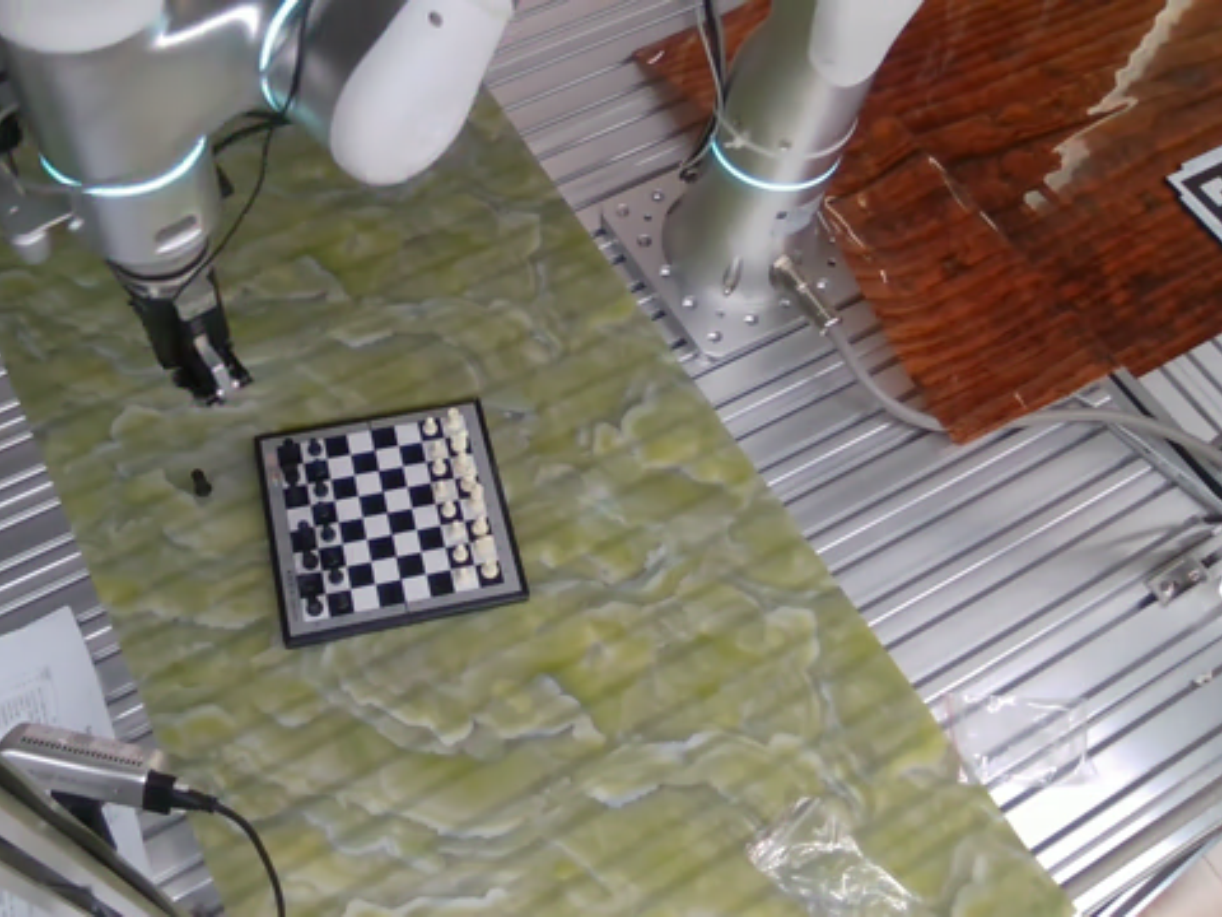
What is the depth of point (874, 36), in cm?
93.0
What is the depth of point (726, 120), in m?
1.063
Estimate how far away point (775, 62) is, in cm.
97.4
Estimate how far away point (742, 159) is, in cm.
107.2
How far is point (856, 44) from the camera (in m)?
0.927
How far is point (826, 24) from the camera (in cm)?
90.0
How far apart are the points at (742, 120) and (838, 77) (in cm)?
10.0
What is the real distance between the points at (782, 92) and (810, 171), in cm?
10.2
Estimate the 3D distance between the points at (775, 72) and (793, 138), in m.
0.068
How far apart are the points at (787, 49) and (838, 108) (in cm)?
7.9
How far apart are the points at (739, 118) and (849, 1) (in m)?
0.177
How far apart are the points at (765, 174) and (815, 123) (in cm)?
7.4
